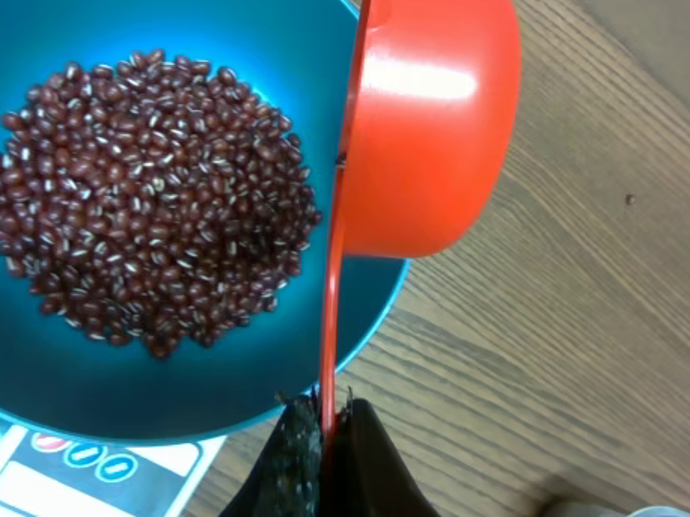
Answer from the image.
**Question:** Determine if the end effector, advanced 1 inch along its pointing direction, would still be short of the scale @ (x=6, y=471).
[A] Yes
[B] No
**Answer:** [A]

**Question:** Relative to the gripper, how far over to the left or right is the scale?
[A] right by 5.4 inches
[B] left by 5.4 inches
**Answer:** [B]

**Question:** Tell the distance of the fingers tips to the orange scoop.
[A] 2.6 inches
[B] 1.2 inches
[C] 1.7 inches
[D] 0.8 inches
**Answer:** [A]

